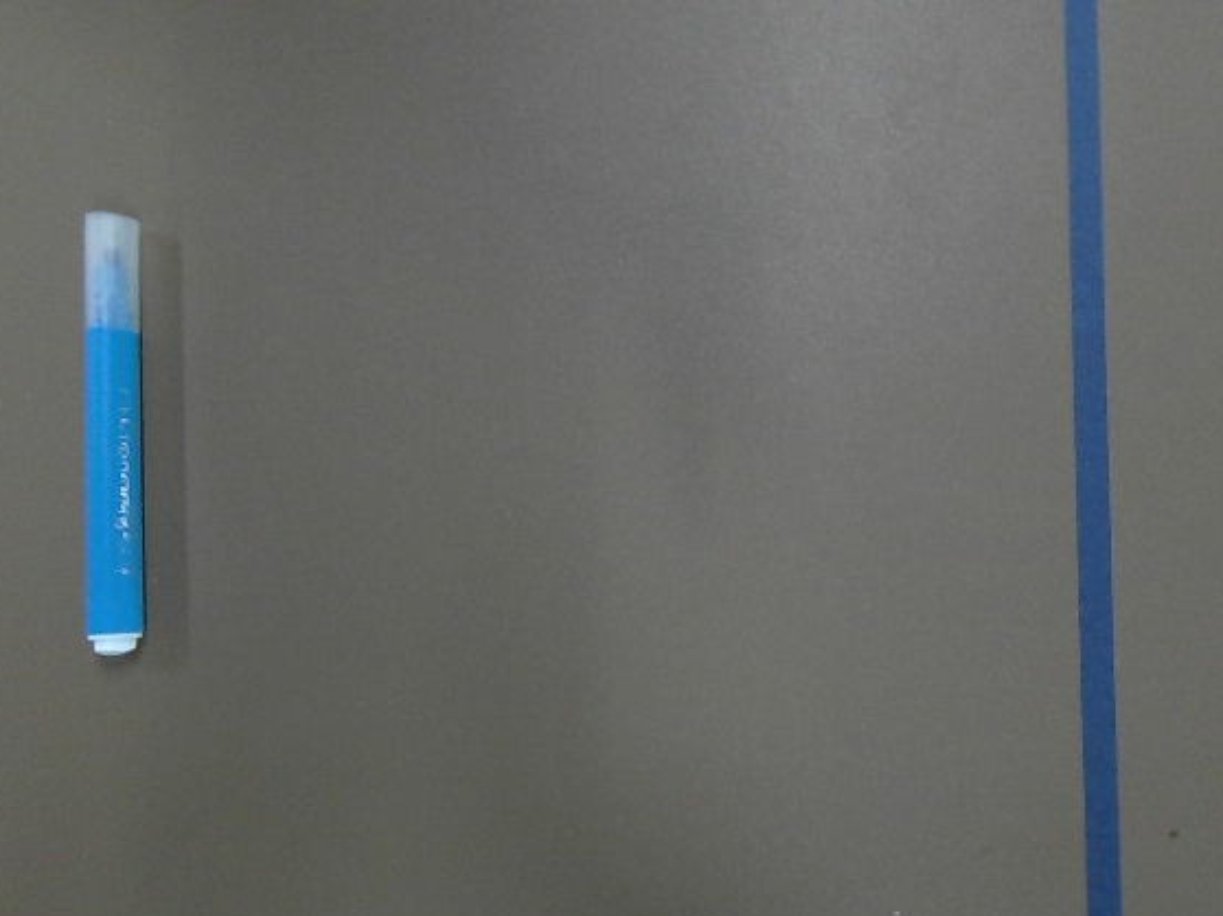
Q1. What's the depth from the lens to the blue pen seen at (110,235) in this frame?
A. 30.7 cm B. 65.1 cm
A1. A

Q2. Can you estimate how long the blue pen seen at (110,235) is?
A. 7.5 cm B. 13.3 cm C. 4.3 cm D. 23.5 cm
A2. B

